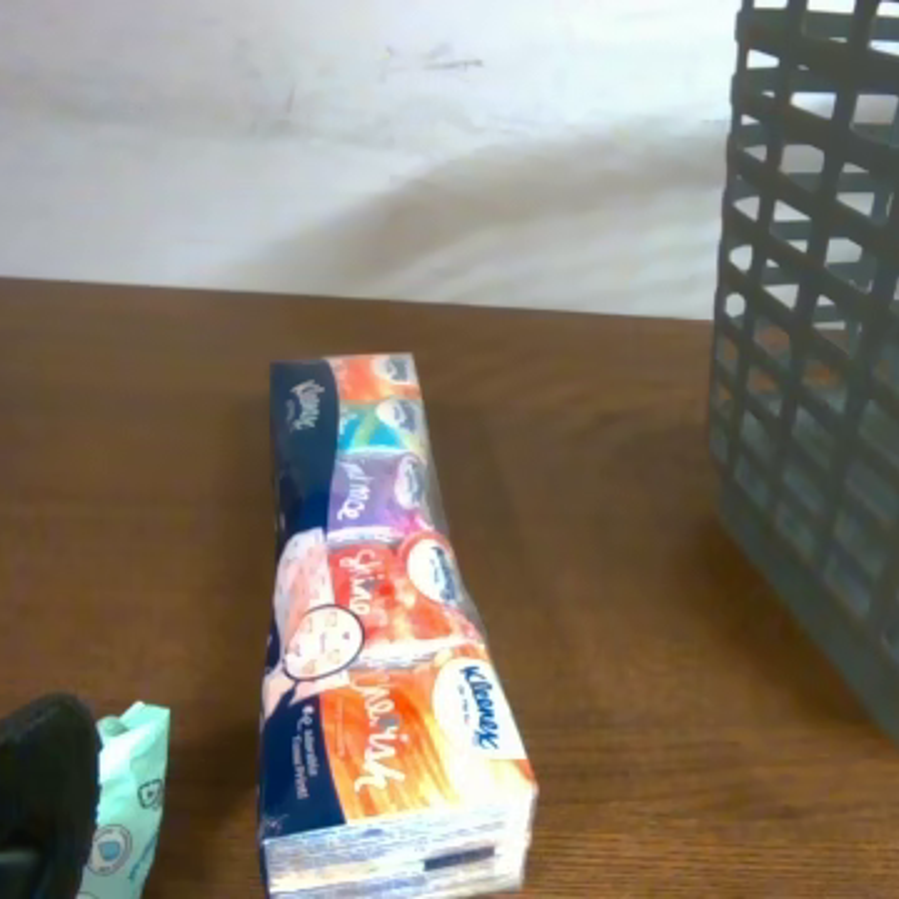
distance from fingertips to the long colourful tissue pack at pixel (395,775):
14.4 cm.
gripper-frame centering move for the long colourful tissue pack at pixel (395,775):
Left 4.2 cm, down 10.5 cm.
